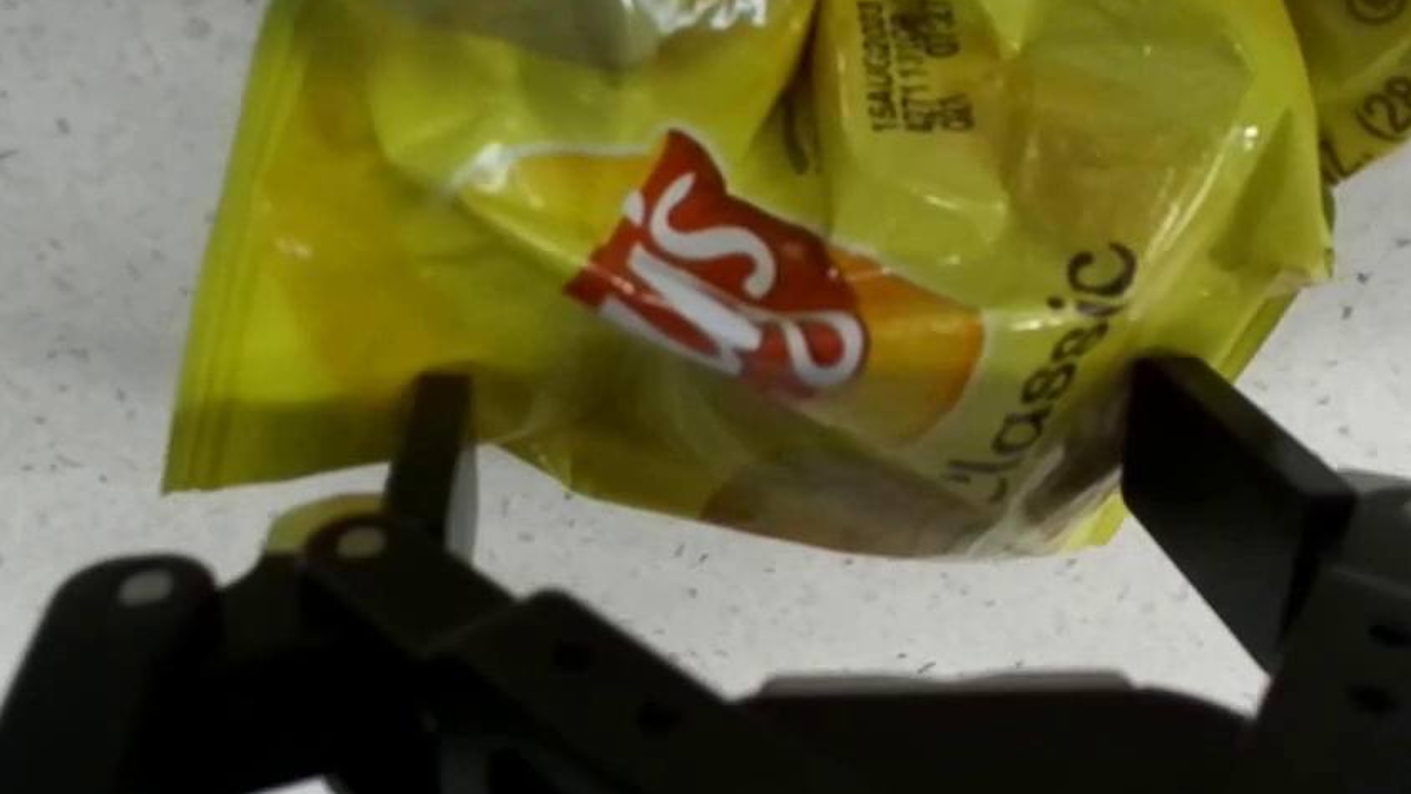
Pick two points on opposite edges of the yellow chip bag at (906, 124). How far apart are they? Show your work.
True span ≈ 12.4 cm
Opposite edges: (254, 64), (1358, 167)
Span in the image = √((1358 - 254)² + (167 - 64)²) = 1109 px
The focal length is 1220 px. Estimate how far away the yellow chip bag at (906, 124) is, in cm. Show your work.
Depth = focal length · true span / span in the image = 1220 · 12.4 / 1109 = 13.6 cm
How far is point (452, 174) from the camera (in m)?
0.13
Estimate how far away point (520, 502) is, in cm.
22.6
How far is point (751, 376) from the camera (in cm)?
13.3
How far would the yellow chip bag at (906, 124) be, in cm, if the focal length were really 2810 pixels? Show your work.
Depth = focal length · true span / span in the image = 2810 · 12.4 / 1109 = 31.4 cm
